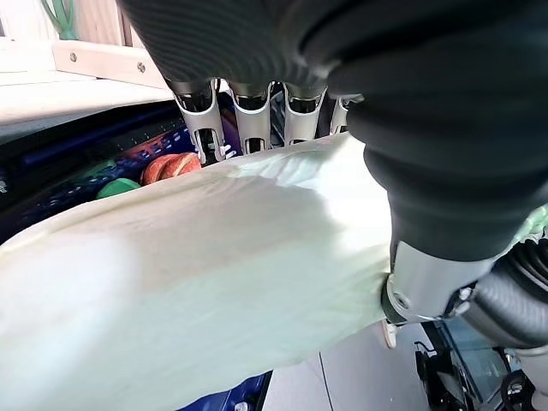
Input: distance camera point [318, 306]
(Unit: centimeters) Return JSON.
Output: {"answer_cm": 11.2}
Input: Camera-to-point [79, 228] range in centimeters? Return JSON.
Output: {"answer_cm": 10.7}
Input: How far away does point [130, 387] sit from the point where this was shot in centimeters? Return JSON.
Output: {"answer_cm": 10.2}
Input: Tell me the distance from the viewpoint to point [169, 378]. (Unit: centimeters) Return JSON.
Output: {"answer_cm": 10.7}
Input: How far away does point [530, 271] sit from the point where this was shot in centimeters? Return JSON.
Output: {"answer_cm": 16.1}
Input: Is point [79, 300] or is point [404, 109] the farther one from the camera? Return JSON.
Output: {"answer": "point [79, 300]"}
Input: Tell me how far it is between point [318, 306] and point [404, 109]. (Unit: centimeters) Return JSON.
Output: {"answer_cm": 8.5}
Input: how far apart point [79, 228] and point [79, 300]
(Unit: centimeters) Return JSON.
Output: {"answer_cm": 2.9}
